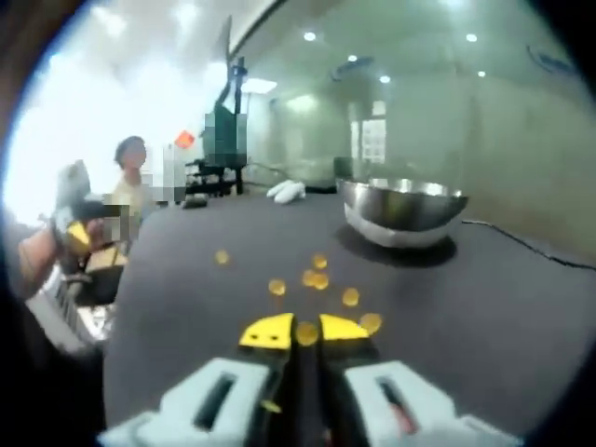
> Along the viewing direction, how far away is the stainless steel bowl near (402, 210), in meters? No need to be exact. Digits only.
0.19
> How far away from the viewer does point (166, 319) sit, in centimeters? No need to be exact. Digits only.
13
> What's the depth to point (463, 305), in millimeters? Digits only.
132
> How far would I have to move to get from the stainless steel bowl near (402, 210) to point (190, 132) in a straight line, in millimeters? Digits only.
3436
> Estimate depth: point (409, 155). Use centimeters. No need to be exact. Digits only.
54
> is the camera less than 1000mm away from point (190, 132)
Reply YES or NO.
NO.
